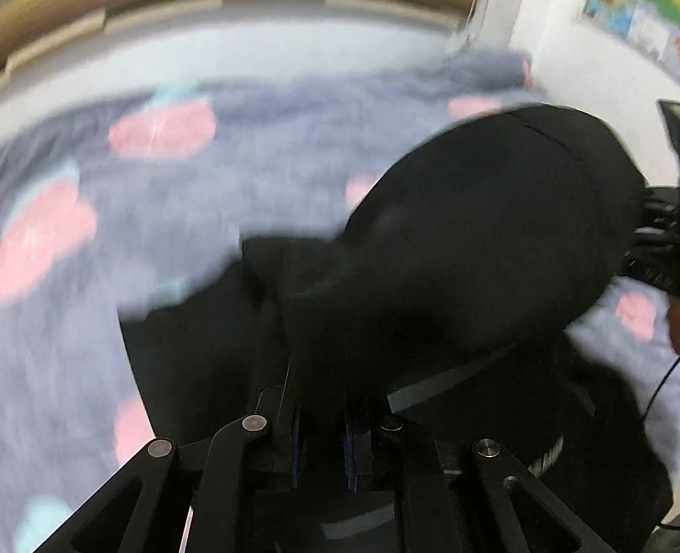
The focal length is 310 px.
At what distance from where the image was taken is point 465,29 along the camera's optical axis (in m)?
0.64

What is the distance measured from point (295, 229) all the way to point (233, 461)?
1.019 ft

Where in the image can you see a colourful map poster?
(658, 3)

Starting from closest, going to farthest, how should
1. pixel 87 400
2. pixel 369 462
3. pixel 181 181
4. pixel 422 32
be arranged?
pixel 369 462 → pixel 87 400 → pixel 181 181 → pixel 422 32

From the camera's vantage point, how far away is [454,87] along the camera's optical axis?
24.18 inches

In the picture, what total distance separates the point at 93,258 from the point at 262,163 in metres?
0.27

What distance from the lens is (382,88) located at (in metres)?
0.59

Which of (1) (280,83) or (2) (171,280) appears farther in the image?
(1) (280,83)

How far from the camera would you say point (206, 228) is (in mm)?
331

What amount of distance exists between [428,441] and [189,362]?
0.21 m

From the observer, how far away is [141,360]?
0.21 m

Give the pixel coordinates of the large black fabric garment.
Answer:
(483, 250)

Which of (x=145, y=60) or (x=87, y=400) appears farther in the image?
(x=145, y=60)

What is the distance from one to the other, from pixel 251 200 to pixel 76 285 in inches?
9.43

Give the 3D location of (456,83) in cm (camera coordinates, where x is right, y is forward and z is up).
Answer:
(29.3, 62.1, 47.6)

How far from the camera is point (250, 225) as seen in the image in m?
0.35

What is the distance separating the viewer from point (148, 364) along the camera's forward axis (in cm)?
21.3

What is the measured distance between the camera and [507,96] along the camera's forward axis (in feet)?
1.87

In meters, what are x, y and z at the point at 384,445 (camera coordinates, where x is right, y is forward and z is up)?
(0.012, 0.074, -0.045)
